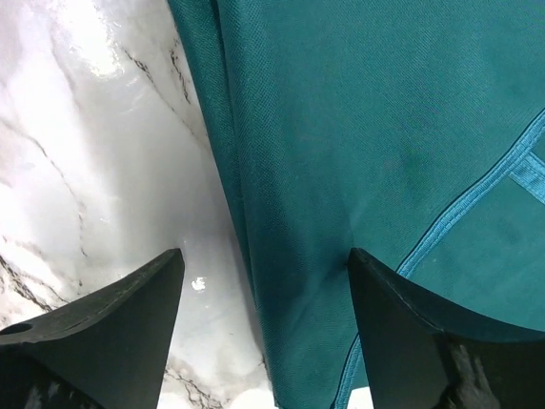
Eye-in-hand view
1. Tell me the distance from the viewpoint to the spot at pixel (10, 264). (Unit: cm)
14.6 cm
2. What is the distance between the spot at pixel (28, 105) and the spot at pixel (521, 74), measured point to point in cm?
17.8 cm
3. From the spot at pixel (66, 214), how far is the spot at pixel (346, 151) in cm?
10.8 cm
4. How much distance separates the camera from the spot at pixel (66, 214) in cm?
14.1 cm
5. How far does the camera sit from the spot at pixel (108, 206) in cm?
14.2 cm
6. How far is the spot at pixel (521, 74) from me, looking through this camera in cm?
14.0 cm
